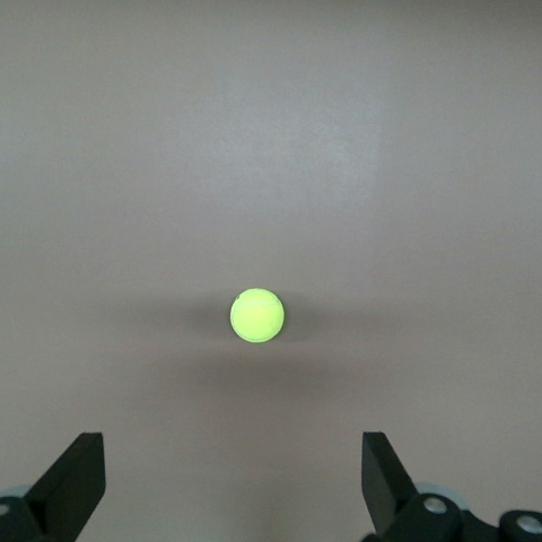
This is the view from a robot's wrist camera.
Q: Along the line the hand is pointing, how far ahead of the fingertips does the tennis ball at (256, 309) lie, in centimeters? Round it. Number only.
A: 28
